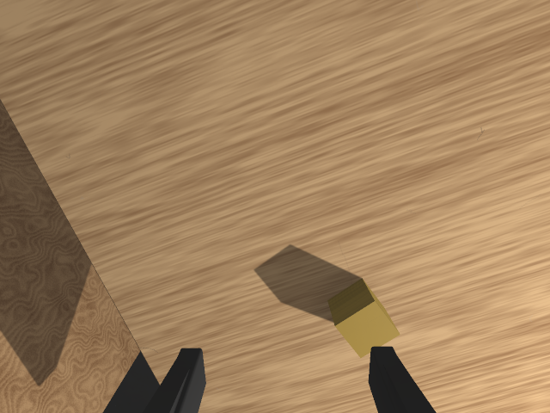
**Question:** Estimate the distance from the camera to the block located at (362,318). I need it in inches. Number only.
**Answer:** 7.3

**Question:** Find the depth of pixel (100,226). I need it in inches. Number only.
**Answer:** 8.0

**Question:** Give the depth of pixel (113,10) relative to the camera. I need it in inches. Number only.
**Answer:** 6.7

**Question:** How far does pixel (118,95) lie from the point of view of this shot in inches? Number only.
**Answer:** 7.2

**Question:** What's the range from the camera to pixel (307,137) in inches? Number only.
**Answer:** 7.4

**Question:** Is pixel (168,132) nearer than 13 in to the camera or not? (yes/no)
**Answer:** Yes

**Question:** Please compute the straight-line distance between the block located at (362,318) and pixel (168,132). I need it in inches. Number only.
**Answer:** 6.4

